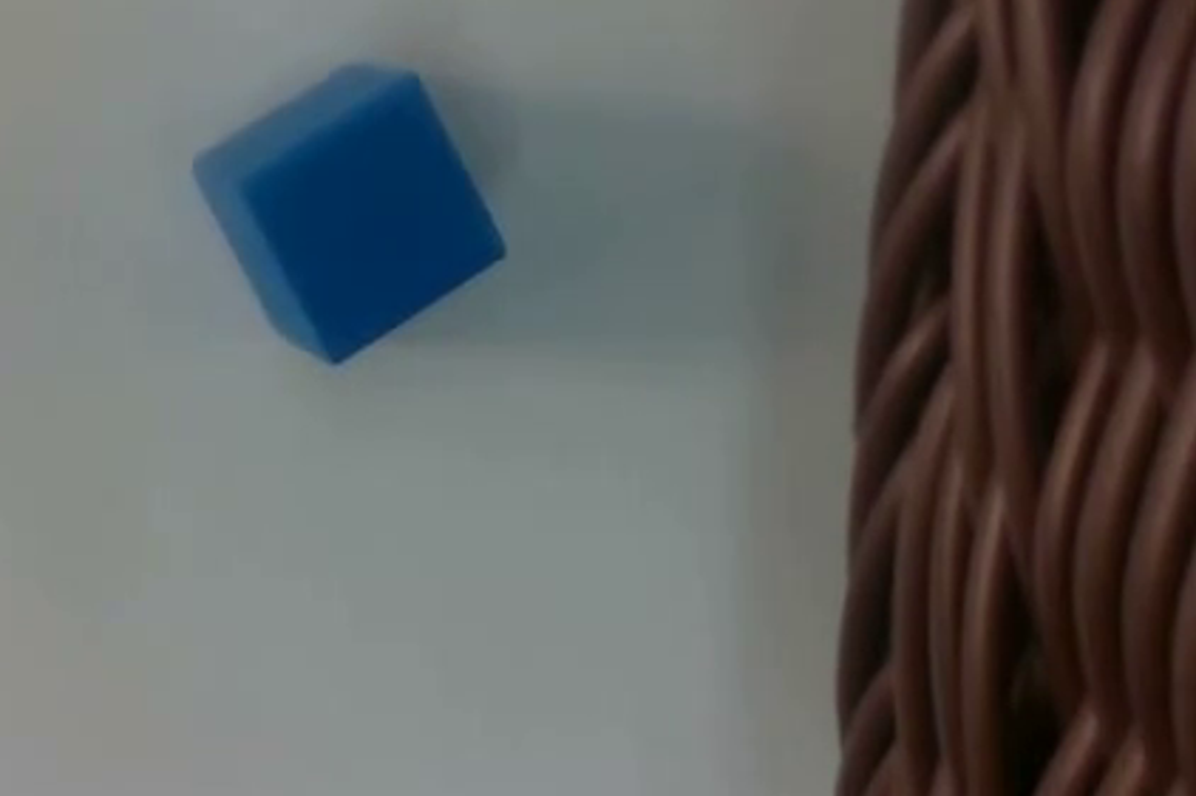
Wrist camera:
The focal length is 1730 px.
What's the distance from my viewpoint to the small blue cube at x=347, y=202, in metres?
Maybe 0.237 m.
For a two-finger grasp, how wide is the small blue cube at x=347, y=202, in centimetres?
I'd estimate 3.5 cm.
